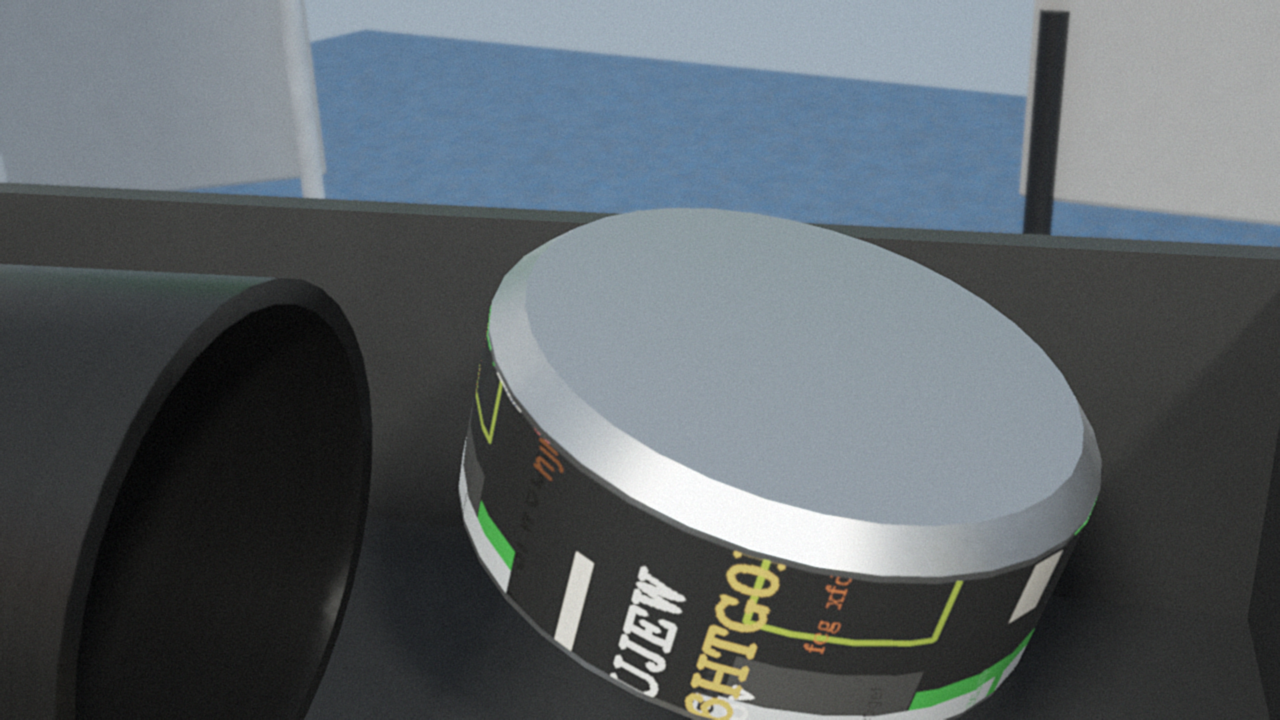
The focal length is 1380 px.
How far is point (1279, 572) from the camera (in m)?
0.24
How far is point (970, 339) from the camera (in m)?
0.20
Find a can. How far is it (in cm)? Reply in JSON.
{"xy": [770, 469], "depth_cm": 15.9}
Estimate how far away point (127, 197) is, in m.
0.29
